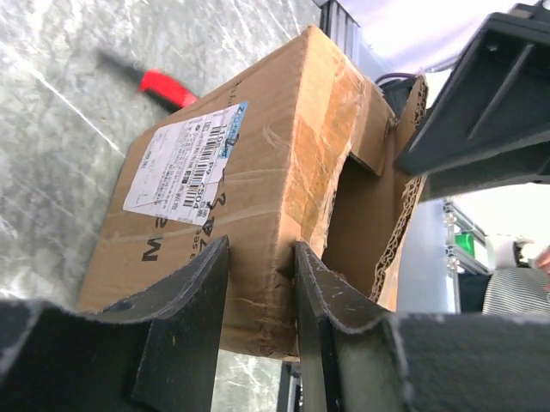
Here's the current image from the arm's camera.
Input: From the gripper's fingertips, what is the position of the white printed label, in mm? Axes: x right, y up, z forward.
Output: (-53, 41, 64)
